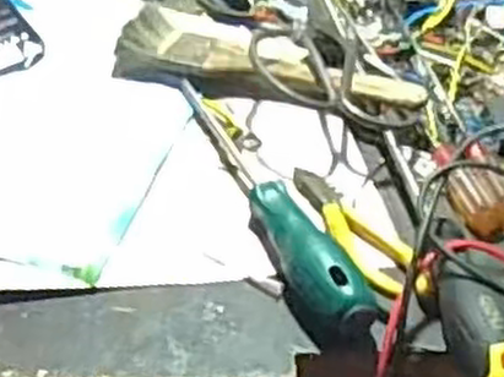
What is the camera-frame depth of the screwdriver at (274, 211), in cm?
47.4
